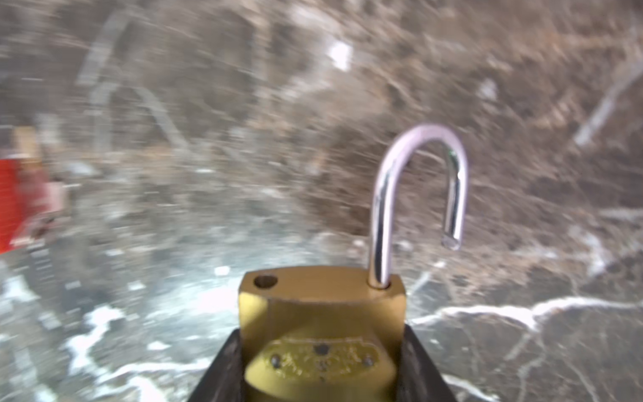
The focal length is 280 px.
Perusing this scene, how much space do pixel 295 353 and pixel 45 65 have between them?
7.25 inches

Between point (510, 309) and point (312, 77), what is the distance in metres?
0.144

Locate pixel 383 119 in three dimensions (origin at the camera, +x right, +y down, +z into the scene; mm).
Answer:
(29, -36, 134)

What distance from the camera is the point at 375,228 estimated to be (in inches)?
3.10

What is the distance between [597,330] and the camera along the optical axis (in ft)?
0.472

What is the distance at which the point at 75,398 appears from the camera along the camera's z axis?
181mm

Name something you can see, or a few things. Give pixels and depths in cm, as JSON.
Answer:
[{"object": "brass padlock", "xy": [321, 348], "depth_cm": 7.9}]

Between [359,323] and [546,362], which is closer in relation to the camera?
[359,323]

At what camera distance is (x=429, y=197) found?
0.455ft

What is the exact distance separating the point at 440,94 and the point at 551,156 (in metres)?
0.057

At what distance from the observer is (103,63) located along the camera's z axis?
0.140m

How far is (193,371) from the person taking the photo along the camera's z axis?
17.0 cm

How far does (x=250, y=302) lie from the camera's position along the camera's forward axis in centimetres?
8.0

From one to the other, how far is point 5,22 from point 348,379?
22.5 centimetres

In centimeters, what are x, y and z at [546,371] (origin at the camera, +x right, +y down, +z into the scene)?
(11.3, 7.9, 15.0)

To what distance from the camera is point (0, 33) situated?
0.141 m

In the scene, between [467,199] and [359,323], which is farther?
[467,199]

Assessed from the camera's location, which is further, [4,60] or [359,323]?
[4,60]
